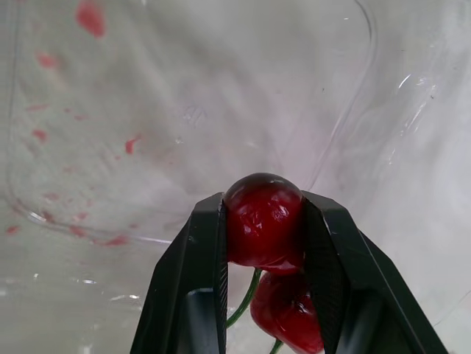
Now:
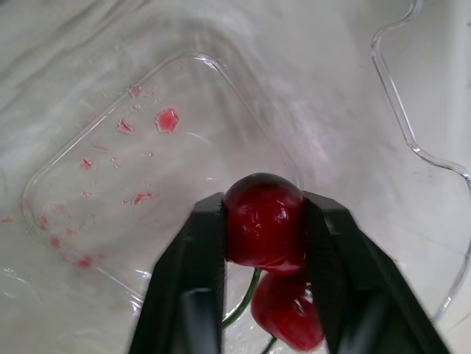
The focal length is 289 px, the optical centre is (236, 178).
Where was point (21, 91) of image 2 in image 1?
out of view
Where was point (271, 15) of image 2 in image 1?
out of view
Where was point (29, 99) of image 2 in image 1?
out of view
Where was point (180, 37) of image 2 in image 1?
out of view
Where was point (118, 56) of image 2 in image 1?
out of view
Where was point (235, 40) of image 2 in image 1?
out of view
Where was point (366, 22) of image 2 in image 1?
out of view
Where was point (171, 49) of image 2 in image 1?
out of view
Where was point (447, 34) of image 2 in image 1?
out of view
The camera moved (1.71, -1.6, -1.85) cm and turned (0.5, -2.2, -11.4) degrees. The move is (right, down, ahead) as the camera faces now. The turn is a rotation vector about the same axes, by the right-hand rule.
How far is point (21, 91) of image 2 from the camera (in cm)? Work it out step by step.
Same point in image 1: out of view, so can't triangulate
Depth by eye ≈ 9.9 cm
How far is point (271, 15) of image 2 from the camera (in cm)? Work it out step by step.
Same point in image 1: out of view, so can't triangulate
Depth by eye ≈ 12.8 cm
